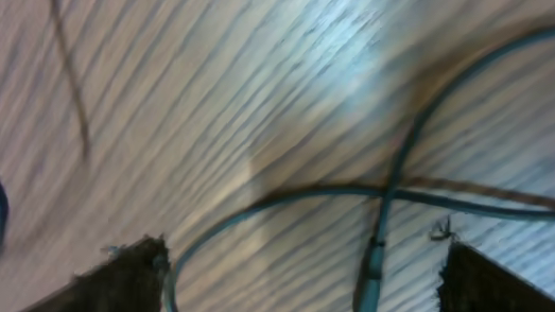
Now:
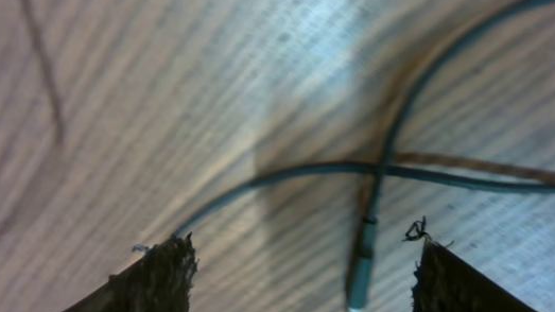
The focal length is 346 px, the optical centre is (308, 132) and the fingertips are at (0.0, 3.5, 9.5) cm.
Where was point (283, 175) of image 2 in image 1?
[295, 195]
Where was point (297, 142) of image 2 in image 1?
[308, 164]
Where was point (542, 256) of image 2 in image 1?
[552, 282]
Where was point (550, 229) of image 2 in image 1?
out of view
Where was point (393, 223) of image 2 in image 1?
[401, 244]
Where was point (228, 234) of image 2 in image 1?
[240, 249]
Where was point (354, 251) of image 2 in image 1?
[362, 272]
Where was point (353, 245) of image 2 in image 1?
[361, 266]
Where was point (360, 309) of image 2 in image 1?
out of view
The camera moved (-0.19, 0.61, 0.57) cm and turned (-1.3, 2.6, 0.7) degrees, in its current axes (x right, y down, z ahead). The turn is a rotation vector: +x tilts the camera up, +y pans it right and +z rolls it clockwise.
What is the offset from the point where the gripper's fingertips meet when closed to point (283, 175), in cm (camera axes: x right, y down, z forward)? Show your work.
In image 1: (295, 195)
Lens distortion: small
Without the rotation = (295, 195) rotated by (1.3, -2.6, -0.7) degrees = (280, 187)
Shift in y = 187 - 175 = 12 px
Pixels from centre = 187 - 132 = 55 px
Depth = (focal length * move down - pixels from centre * move ahead) / shift = (346 * 0.61 - 55 * 0.57) / 12 = (211.06 - 31.35) / 12 = 179.71 / 12 = 15.0 cm
Right of the camera = (x - centre x) * depth / focal length = (283 - 308) * 15.0 / 346 = -1.1 cm
Down from the camera = (y - centre y) * depth / focal length = (175 - 132) * 15.0 / 346 = 1.9 cm
Offset = (right, down, depth) - fingertips = (-1.1, 1.9, 15.0) - (0.0, 3.5, 9.5) = (-1.1, -1.6, 5.5) cm
Between the fingers? no
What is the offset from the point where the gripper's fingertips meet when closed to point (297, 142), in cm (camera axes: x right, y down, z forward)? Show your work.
In image 1: (308, 164)
Lens distortion: small
Without the rotation = (308, 164) rotated by (1.3, -2.6, -0.7) degrees = (293, 156)
Shift in y = 156 - 142 = 14 px
Pixels from centre = 156 - 132 = 24 px
Depth = (focal length * move down - pixels from centre * move ahead) / shift = (346 * 0.61 - 24 * 0.57) / 14 = (211.06 - 13.68) / 14 = 197.38 / 14 = 14.1 cm
Right of the camera = (x - centre x) * depth / focal length = (297 - 308) * 14.1 / 346 = -0.4 cm
Down from the camera = (y - centre y) * depth / focal length = (142 - 132) * 14.1 / 346 = 0.4 cm
Offset = (right, down, depth) - fingertips = (-0.4, 0.4, 14.1) - (0.0, 3.5, 9.5) = (-0.4, -3.1, 4.6) cm
Between the fingers? no
